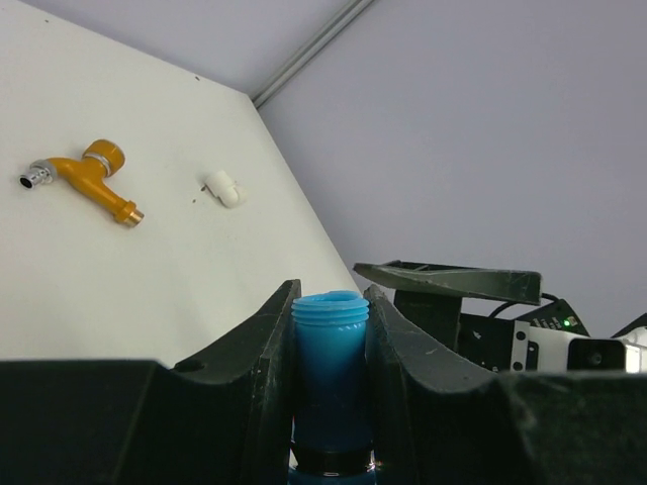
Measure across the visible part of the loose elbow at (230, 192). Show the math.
True size ≈ 6.1 cm
Edge pixels: (212, 175), (241, 203)
Apparent size = √((241 − 212)² + (203 − 175)²) = 40 px
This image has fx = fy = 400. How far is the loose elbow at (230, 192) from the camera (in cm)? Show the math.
Depth = focal length × true size ÷ apparent size = 400 × 6.1 ÷ 40 = 61.0 cm
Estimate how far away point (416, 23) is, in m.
0.818
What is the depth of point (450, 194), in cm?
81.8
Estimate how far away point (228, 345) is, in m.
0.087
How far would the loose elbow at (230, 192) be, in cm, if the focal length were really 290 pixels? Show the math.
Depth = focal length × true size ÷ apparent size = 290 × 6.1 ÷ 40 = 44.2 cm
